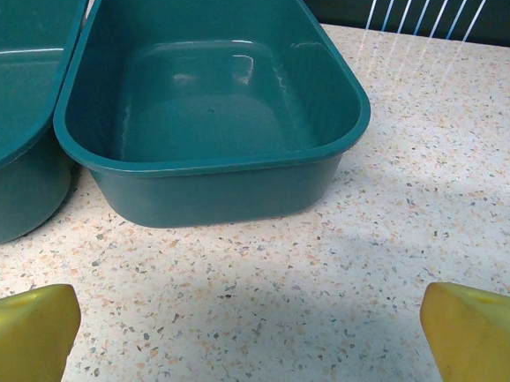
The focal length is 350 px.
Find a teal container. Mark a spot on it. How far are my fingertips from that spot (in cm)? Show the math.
Where the fingertips would meet: pixel (249, 302), depth: about 9.3 cm
Teal container: pixel (212, 108), depth: about 28.2 cm
Forward = object depth - fingertip depth = 28.2 - 9.3 = 18.9 cm
Right of the fingertips: about -2.7 cm
Down from the fingertips: about -8.8 cm
Total distance = sqrt(forward^2 + right^2 + down^2) = sqrt(18.9^2 + (-2.7)^2 + (-8.8)^2) = 21.0 cm
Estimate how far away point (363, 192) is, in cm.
22.9
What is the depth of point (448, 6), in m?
0.375
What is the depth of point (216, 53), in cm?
34.0
